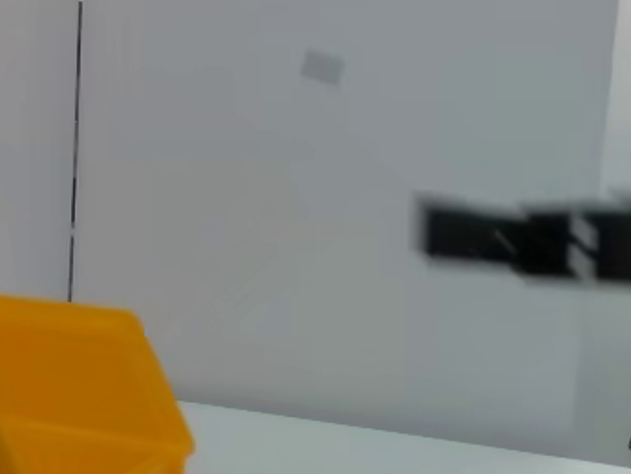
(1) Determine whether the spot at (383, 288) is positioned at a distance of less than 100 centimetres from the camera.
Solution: yes
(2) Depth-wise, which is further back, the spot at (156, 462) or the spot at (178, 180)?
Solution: the spot at (178, 180)
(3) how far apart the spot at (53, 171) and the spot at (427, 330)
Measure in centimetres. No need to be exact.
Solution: around 30 centimetres
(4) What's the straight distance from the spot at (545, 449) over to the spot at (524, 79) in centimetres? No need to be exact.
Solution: around 26 centimetres
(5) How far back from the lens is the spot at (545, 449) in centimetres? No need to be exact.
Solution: around 79 centimetres
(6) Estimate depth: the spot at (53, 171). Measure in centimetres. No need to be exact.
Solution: around 83 centimetres
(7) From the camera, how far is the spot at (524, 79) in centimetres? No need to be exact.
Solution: around 79 centimetres
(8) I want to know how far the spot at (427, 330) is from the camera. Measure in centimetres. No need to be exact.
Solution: around 81 centimetres
